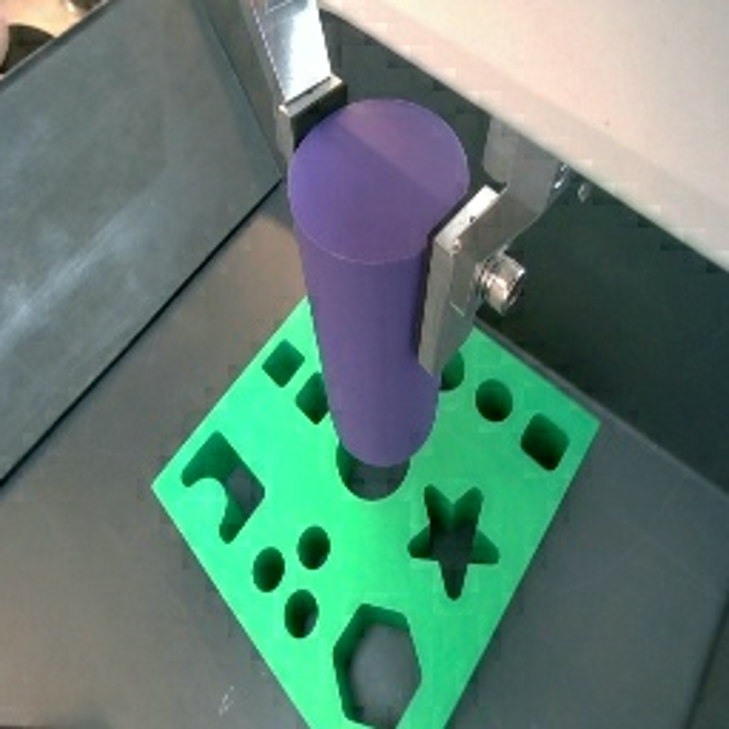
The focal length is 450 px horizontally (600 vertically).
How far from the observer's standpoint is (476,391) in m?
0.330

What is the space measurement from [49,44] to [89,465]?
0.315 m

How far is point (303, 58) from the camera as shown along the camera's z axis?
0.127 m

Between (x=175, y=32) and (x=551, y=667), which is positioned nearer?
(x=551, y=667)

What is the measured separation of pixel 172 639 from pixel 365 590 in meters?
0.162

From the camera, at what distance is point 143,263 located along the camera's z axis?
461 millimetres

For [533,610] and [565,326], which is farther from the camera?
[565,326]

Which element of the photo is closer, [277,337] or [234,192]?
[277,337]

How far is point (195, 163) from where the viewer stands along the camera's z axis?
0.486m

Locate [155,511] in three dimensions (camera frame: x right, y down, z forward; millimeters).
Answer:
(-172, 95, 379)

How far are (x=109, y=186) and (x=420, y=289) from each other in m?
0.442

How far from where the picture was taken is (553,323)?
1.161 feet

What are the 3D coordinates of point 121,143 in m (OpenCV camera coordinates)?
(-0.244, -0.172, 0.457)

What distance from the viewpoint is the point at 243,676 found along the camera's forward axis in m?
0.316

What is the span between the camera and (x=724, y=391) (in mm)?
286

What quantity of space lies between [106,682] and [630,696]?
36.3 cm

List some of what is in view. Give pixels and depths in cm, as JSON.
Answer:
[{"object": "cylinder", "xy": [365, 289], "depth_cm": 11.8}]

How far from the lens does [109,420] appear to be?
42.3 centimetres
